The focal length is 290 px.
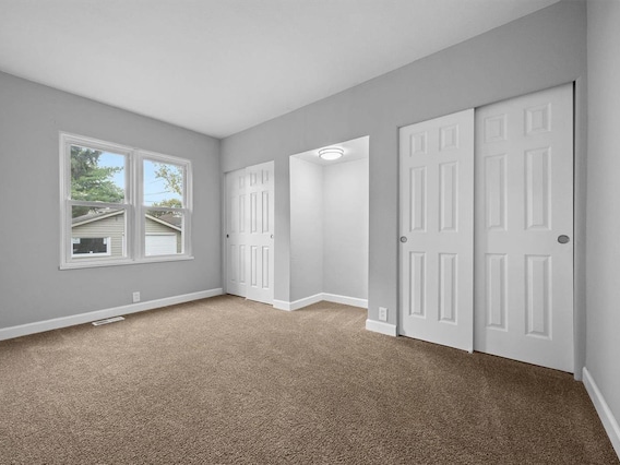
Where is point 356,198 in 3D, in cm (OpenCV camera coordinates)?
(68, -51, 437)

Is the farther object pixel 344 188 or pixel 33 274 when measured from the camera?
pixel 344 188

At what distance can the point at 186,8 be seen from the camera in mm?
2152

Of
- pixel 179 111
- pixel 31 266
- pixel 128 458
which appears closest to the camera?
pixel 128 458

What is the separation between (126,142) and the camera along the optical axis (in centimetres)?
380

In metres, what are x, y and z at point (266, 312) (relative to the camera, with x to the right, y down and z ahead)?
(-0.58, 1.06, 3.86)

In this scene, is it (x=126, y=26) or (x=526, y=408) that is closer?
(x=526, y=408)

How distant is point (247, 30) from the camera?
2395 millimetres

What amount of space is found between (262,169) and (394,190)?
2.15 meters

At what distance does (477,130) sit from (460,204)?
0.66 m

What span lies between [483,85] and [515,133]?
0.49 meters

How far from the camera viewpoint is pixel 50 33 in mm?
2341

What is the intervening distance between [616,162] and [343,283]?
3299 mm

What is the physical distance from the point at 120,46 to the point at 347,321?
11.7 ft

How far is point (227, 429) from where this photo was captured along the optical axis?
158 centimetres

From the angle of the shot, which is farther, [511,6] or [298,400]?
[511,6]

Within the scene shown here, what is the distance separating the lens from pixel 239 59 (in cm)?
279

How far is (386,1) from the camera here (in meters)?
2.16

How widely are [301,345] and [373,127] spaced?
2.36 metres

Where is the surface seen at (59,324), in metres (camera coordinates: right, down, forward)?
(-2.82, 1.04, 3.20)

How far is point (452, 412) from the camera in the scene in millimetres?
1764

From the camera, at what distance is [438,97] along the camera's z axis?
108 inches

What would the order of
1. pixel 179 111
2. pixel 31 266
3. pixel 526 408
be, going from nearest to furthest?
pixel 526 408, pixel 31 266, pixel 179 111
